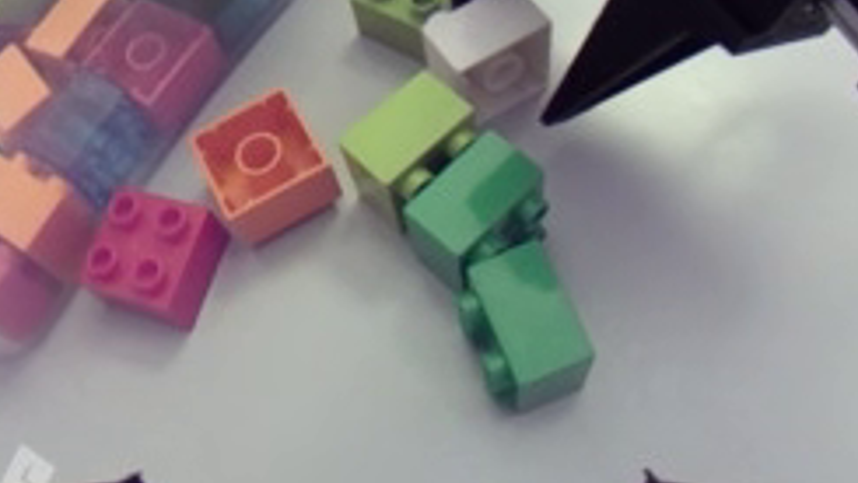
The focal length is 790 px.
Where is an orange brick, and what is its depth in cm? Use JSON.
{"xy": [271, 180], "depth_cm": 21.7}
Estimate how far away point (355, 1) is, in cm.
23.5
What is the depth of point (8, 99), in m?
0.175
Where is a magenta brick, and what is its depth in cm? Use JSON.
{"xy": [155, 250], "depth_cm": 21.4}
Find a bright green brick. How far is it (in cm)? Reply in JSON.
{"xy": [411, 131], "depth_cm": 20.0}
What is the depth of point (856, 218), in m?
0.207
